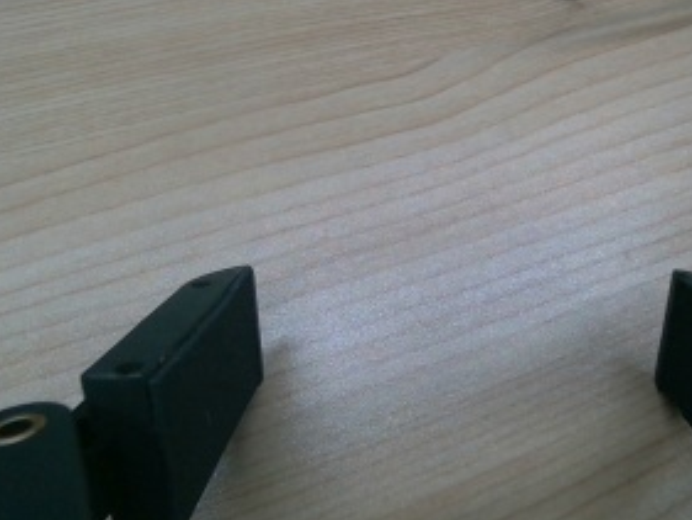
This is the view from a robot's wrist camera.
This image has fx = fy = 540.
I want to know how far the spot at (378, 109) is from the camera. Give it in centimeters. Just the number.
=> 14.1
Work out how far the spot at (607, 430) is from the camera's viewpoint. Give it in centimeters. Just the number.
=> 10.0
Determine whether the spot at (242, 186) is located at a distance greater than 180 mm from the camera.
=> Nope.
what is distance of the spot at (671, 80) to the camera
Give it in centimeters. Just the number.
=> 13.9
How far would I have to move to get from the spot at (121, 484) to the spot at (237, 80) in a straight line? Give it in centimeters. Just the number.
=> 11.2
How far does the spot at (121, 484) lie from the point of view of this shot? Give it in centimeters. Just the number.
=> 6.7
